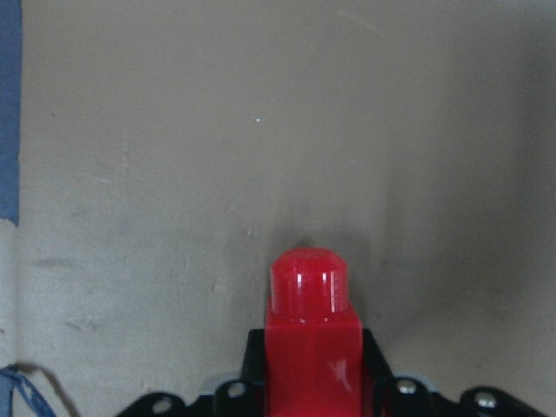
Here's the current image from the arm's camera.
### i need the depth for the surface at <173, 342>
about 0.162 metres

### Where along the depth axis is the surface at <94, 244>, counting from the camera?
about 0.158 metres

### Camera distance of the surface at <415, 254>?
about 0.160 metres

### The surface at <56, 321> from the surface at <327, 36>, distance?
about 0.154 metres

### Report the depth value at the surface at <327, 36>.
about 0.152 metres

